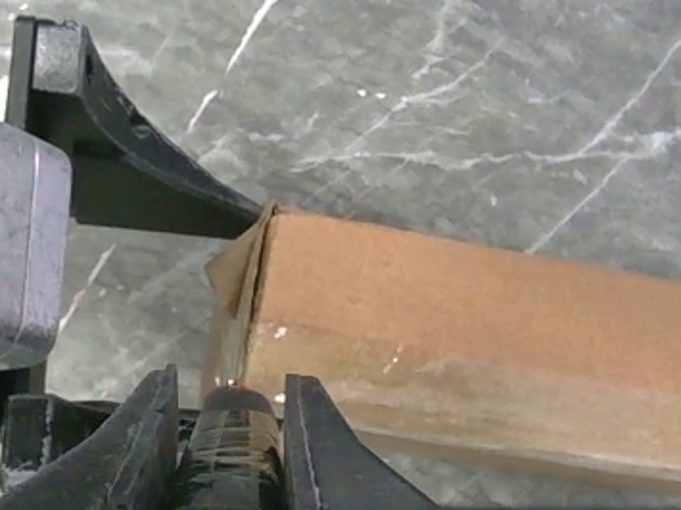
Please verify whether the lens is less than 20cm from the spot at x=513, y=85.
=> No
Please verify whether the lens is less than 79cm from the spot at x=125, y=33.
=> Yes
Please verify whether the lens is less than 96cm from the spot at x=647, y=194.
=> Yes
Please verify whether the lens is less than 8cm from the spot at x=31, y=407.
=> No
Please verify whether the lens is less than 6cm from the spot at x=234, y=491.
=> No
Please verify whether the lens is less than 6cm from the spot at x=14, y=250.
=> No
